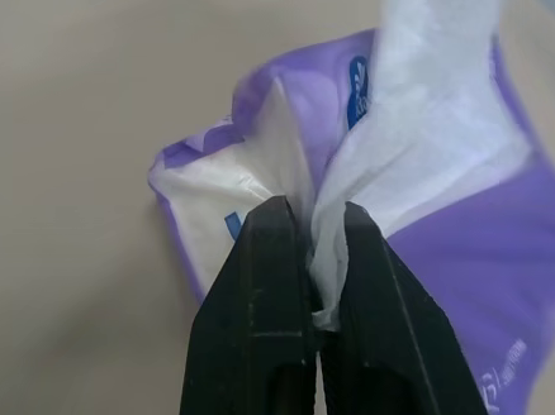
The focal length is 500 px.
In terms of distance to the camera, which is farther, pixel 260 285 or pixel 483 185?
pixel 483 185

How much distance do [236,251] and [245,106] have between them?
0.175 feet

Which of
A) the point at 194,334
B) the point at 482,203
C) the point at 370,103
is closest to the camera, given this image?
the point at 194,334

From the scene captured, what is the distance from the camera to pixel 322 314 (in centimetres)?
7.0

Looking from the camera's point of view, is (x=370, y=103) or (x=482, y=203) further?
(x=482, y=203)

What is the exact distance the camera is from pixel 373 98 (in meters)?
0.100

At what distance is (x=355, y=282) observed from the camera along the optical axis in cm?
6.9

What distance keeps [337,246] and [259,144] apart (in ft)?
0.140

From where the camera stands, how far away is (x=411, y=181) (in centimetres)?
11.4

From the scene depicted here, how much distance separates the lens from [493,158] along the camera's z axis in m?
0.137

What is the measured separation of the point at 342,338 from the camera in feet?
0.218

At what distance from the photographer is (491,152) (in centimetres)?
13.6

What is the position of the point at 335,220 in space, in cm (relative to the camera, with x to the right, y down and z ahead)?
(0.9, 0.2, 8.2)

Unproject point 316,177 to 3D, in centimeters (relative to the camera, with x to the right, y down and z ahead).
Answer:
(0.7, -0.6, 9.4)

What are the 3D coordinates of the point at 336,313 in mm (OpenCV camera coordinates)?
(8, 14, 69)

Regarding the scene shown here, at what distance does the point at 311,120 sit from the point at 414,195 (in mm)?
34

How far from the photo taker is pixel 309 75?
0.336ft

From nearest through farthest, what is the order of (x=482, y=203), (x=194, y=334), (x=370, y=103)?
(x=194, y=334) < (x=370, y=103) < (x=482, y=203)

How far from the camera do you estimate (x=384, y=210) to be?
0.108 m

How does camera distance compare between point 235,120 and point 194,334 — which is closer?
point 194,334

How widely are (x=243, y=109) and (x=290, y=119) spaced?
0.079 feet

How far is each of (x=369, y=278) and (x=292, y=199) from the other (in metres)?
0.032
